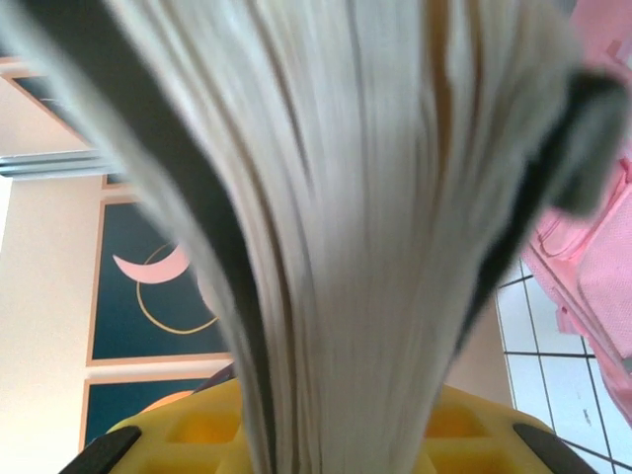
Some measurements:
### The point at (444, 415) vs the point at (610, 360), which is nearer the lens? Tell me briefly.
The point at (444, 415).

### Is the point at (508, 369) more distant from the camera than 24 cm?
yes

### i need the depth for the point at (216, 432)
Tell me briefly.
About 7.1 cm.

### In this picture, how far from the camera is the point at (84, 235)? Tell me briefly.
77.4 cm.

